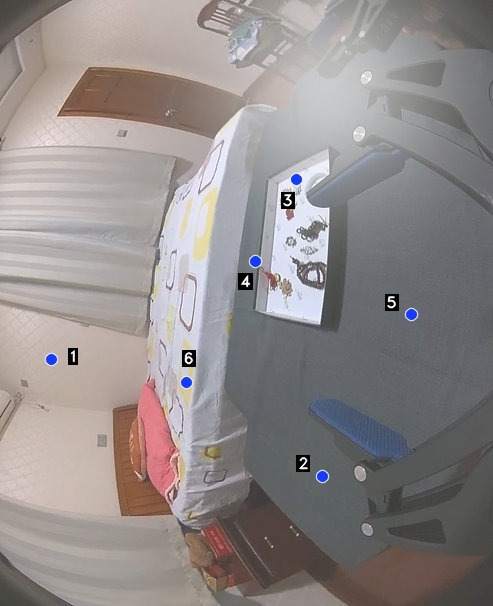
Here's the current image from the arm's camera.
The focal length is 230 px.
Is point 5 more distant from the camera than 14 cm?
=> Yep.
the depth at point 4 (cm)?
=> ~63.2 cm.
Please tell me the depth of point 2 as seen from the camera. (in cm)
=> ~32.3 cm.
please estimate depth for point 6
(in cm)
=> ~85.8 cm.
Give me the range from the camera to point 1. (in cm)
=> ~159.6 cm.
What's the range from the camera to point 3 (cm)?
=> ~46.6 cm.
